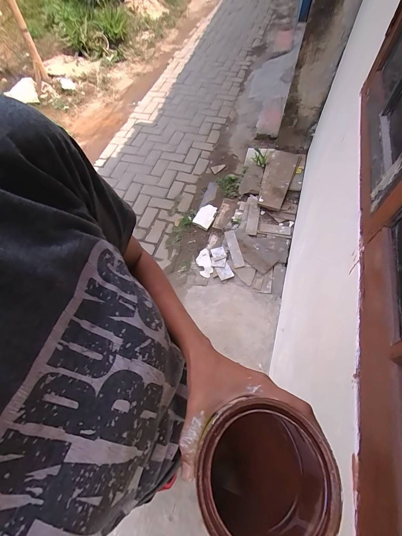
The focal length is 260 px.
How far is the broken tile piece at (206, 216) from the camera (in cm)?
188.3
